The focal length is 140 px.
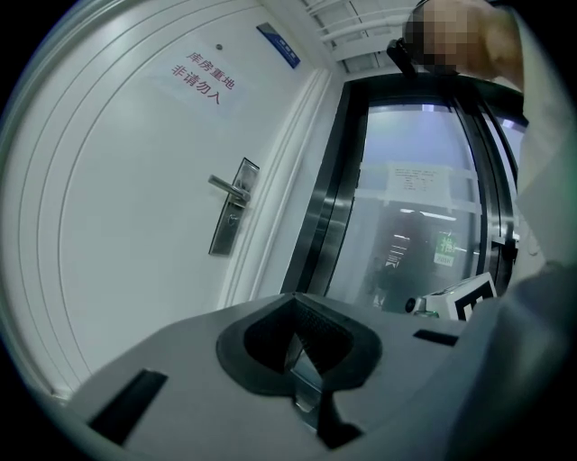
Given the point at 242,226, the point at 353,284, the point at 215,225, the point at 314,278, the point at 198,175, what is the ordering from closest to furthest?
the point at 198,175
the point at 215,225
the point at 242,226
the point at 353,284
the point at 314,278

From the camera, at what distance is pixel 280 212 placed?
0.516 metres

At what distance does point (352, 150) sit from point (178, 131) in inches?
35.12

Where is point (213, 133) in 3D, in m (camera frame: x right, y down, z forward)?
(-0.223, -0.279, 0.316)

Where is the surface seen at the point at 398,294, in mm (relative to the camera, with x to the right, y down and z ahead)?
(490, 296, 482)

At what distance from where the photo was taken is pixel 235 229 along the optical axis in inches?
17.14

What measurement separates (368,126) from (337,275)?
1006 millimetres

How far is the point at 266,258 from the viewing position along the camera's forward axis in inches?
19.93

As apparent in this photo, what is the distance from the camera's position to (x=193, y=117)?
260 millimetres

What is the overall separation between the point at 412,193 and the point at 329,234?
48.4 cm

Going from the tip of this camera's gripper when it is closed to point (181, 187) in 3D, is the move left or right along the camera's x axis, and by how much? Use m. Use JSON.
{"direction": "left", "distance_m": 0.294}

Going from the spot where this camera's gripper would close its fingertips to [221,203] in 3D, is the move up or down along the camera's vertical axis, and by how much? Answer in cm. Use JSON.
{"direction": "up", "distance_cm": 13.5}

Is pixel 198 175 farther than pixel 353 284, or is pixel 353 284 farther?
pixel 353 284

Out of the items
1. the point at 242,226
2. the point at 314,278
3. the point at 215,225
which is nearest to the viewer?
the point at 215,225

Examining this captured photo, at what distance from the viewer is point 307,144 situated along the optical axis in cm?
59.3

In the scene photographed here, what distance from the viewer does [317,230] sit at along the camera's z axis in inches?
26.08

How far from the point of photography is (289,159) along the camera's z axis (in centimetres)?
50.7

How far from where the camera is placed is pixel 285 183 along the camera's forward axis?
20.09 inches

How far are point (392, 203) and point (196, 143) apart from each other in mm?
830

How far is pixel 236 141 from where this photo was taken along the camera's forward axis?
1.235 ft

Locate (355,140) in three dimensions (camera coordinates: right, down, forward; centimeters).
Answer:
(43.6, -59.1, 76.0)

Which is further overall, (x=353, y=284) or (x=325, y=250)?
(x=325, y=250)

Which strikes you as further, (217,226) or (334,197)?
(334,197)

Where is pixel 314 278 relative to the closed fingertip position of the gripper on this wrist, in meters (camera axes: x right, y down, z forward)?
(0.122, 0.212, 0.590)

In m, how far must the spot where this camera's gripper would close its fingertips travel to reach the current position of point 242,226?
0.390

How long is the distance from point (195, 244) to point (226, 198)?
17.0 cm

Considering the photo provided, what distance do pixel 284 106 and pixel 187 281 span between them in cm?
76.0
